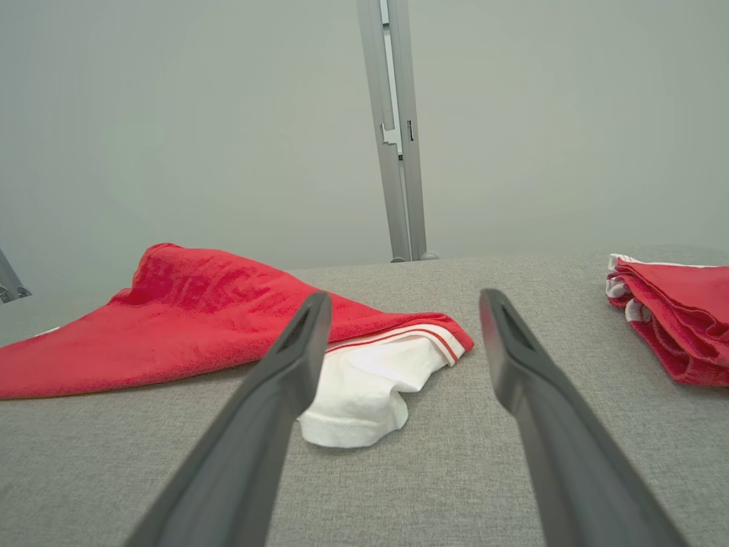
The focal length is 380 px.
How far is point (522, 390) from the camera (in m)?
0.078
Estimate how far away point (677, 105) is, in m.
0.610
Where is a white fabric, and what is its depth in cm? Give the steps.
Location: (383, 365)
Opposite edges: (318, 444), (417, 325)
Size in the image = sqrt((417 - 318)**2 + (444 - 325)**2) = 155 px
Physical size ~ 10.6 cm
Distance from the camera = focal length * physical size / size in the image = 380 * 10.6 / 155 = 26.0 cm
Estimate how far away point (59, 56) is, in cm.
67.0
